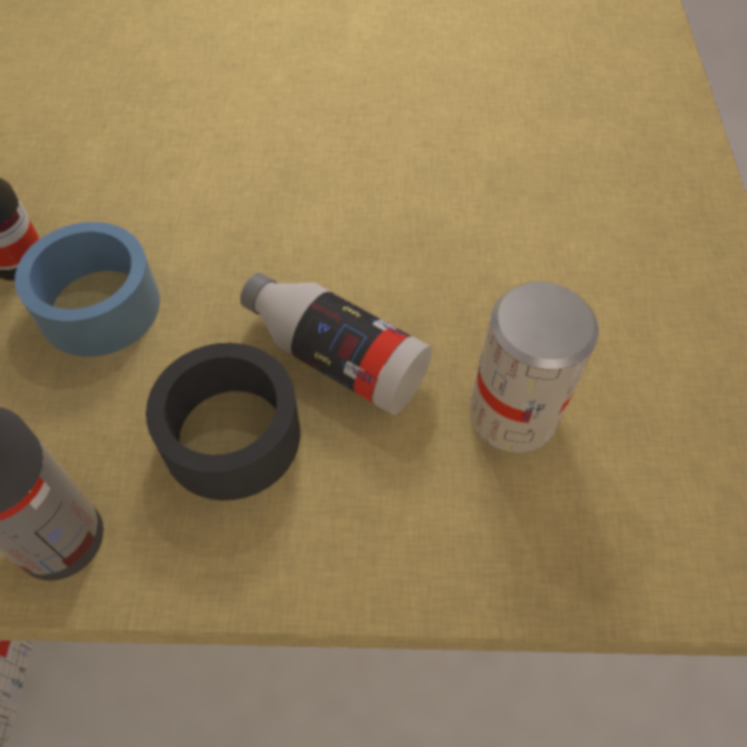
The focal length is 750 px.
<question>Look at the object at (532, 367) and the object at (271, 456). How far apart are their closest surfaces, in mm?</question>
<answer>125</answer>
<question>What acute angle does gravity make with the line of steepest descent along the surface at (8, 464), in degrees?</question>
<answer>23</answer>
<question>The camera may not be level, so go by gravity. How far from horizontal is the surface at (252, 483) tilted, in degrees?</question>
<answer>90</answer>
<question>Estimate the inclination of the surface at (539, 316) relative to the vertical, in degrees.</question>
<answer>90</answer>
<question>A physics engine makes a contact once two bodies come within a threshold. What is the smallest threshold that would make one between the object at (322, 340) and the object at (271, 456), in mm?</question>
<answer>20</answer>
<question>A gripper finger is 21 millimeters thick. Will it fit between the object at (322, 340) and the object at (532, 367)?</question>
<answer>yep</answer>
